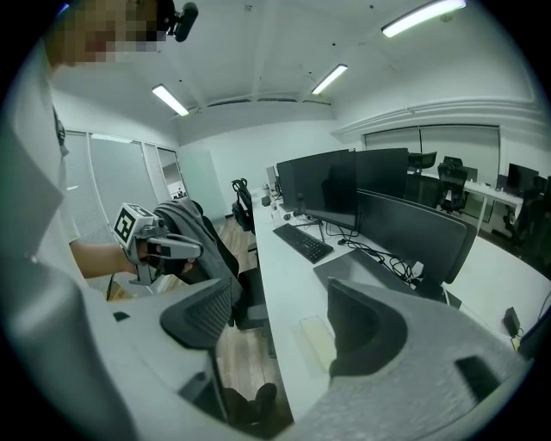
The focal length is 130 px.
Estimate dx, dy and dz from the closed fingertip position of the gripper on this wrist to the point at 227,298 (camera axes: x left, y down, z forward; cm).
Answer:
(2.6, 0.3, -3.0)

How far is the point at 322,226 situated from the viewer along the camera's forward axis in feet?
2.783

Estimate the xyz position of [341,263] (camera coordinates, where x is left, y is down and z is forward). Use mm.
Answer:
(-279, 202, 504)

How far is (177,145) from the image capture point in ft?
9.739

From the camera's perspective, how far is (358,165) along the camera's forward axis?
2.447ft

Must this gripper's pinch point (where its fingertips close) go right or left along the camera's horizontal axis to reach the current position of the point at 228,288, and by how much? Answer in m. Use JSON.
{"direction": "left", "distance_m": 0.026}

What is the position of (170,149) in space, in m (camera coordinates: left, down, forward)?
(2.743, -1.724, 2.572)

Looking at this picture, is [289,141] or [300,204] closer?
[300,204]

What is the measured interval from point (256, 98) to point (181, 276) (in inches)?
178.07

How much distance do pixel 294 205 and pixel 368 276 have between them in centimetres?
67.7

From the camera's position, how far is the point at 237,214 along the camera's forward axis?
5.786 feet

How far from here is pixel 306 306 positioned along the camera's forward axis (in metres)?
0.387

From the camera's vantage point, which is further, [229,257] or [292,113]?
[292,113]

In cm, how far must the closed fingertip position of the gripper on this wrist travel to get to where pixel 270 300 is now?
42.8

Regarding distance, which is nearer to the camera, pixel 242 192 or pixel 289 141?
pixel 242 192

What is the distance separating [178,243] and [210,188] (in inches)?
152.77

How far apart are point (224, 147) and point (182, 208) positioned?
3555mm

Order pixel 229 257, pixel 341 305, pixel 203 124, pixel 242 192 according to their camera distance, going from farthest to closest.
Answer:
pixel 203 124 → pixel 242 192 → pixel 229 257 → pixel 341 305

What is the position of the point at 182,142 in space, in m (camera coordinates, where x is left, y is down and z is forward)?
(2.760, -2.179, 3.043)

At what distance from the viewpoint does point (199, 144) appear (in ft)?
10.427

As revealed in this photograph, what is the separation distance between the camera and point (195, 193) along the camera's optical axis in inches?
134.85

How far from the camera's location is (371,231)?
574 mm

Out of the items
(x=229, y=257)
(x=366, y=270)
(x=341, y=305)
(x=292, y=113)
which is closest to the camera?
(x=341, y=305)

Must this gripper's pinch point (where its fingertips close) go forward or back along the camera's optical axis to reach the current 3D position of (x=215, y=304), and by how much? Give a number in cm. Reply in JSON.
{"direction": "back", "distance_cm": 4.4}

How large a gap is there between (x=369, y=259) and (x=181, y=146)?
4704 mm

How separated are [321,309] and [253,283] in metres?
0.632

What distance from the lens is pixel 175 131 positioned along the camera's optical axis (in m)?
2.801
